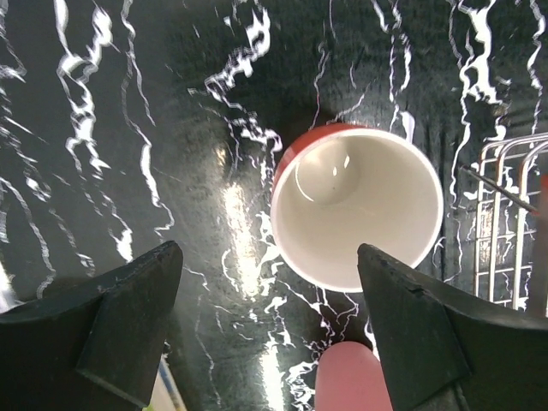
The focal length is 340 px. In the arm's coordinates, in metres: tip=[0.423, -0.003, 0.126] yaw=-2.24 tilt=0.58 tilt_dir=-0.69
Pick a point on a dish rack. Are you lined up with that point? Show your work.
Dish rack: at (512, 162)
Spot straight below the gripper: (270, 242)
Error right in the picture ≈ 0.184 m
Error up in the picture ≈ 0.025 m
Picture right, in the arm's axes = (cos(yaw), sin(yaw)) = (cos(-2.24), sin(-2.24)) = (-0.620, -0.784)
Picture up, in the arm's axes = (-sin(yaw), cos(yaw)) = (0.784, -0.620)
Move = error right * picture right + error up * picture up = 0.184 * (-0.620, -0.784) + 0.025 * (0.784, -0.620) = (-0.094, -0.160) m
Target = tip + move = (0.423, -0.003) + (-0.094, -0.160) = (0.329, -0.163) m
Distance to move = sqrt((-0.094)^2 + (-0.160)^2) = 0.186 m
Lined up (within 0.02 m)? 0.186 >= 0.02, so no
